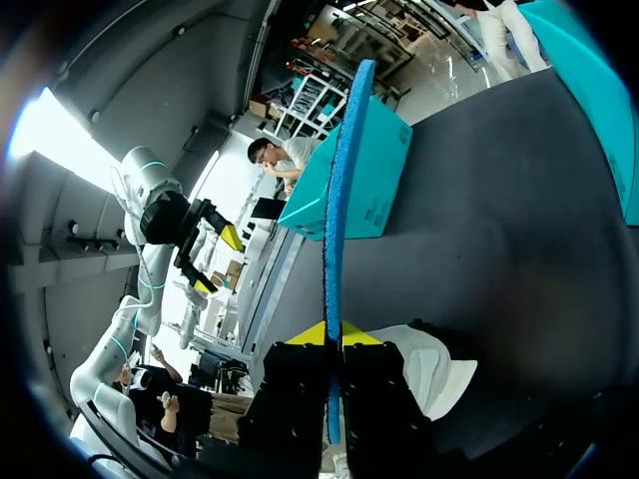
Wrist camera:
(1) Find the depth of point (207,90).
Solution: 2885 mm
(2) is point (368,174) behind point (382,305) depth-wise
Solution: Yes
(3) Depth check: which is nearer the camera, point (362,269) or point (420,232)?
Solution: Point (420,232)
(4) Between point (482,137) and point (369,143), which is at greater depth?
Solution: Point (369,143)
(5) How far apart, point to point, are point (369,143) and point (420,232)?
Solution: 205 mm
